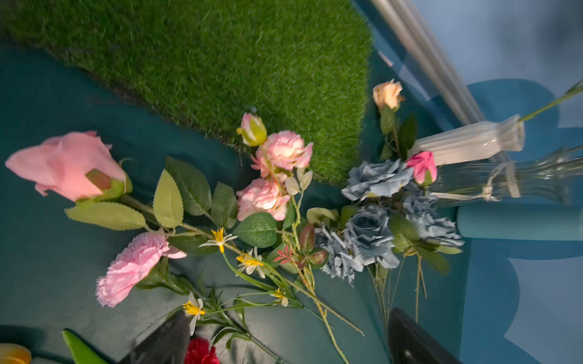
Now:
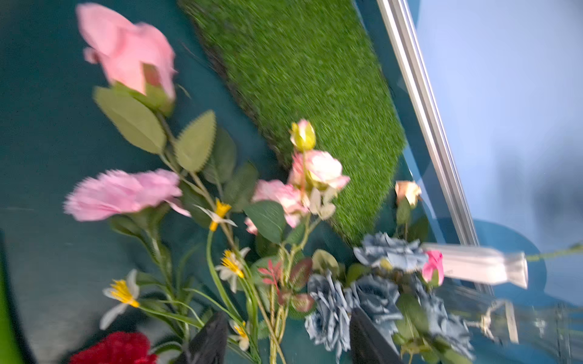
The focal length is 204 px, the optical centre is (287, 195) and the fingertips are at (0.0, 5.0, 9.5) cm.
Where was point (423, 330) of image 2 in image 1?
[415, 239]
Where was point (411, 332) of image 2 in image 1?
[406, 243]
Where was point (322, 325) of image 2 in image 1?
[331, 267]
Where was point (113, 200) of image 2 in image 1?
[126, 282]
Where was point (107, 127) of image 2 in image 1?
[91, 228]
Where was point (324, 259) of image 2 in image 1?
[317, 213]
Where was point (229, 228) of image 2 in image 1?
[231, 244]
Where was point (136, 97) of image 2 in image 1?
[99, 200]
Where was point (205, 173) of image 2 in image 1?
[189, 210]
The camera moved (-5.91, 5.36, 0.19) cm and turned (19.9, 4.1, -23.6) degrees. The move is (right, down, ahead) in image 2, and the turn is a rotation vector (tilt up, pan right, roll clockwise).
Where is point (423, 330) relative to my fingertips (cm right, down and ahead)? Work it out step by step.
In image 1: (415, 239)
Lens distortion: small
Corrected for the turn = (415, 239) rotated by (-19.9, -4.1, 23.6) degrees = (371, 373)
Disparity in x = 371 - 423 = -52 px
Pixels from centre = 371 - 287 = 84 px
Depth = (focal length * move right - pixels from centre * move ahead) / disparity = (204 * (-5.91) - 84 * 0.19) / (-52) = (-1205.64 - 15.96) / (-52) = -1221.6 / (-52) = 23.5 cm
Right of the camera ~ 15.7 cm
Down from the camera ~ 14.5 cm
Offset = (right, down, depth) - fingertips = (15.7, 14.5, 23.5) - (0.0, 5.0, 9.5) = (15.7, 9.5, 14.0) cm
Between the fingers? no
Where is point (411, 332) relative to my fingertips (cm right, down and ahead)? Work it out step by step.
In image 1: (406, 243)
Lens distortion: small
Corrected for the turn = (406, 243) rotated by (-19.9, -4.1, 23.6) degrees = (360, 375)
Disparity in x = 360 - 411 = -51 px
Pixels from centre = 360 - 287 = 73 px
Depth = (focal length * move right - pixels from centre * move ahead) / disparity = (204 * (-5.91) - 73 * 0.19) / (-51) = (-1205.64 - 13.87) / (-51) = -1219.51 / (-51) = 23.9 cm
Right of the camera ~ 14.6 cm
Down from the camera ~ 15.0 cm
Offset = (right, down, depth) - fingertips = (14.6, 15.0, 23.9) - (0.0, 5.0, 9.5) = (14.6, 10.0, 14.4) cm
Between the fingers? no
